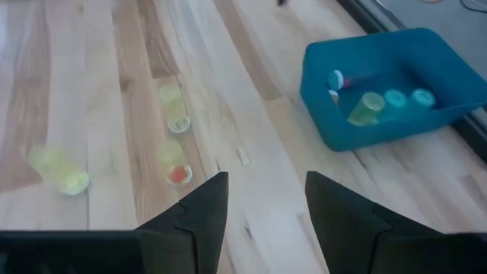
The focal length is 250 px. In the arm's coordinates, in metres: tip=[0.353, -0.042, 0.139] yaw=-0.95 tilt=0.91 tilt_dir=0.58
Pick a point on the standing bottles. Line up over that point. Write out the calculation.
Standing bottles: at (176, 167)
Where the gripper would land: (245, 240)
Error right in the image ≈ -0.075 m
Error up in the image ≈ 0.072 m
Image right, in the arm's axes = (cos(yaw), sin(yaw)) = (cos(-0.95), sin(-0.95)) = (0.582, -0.813)
Image up, in the arm's axes = (-sin(yaw), cos(yaw)) = (0.813, 0.582)
Move = error right * image right + error up * image up = -0.075 * (0.582, -0.813) + 0.072 * (0.813, 0.582) = (0.015, 0.103) m
Goal = tip + move = (0.353, -0.042) + (0.015, 0.103) = (0.368, 0.061) m
Length of the move = sqrt(0.015^2 + 0.103^2) = 0.104 m
Lined up before the move (within 0.02 m)? 0.104 >= 0.02, so no
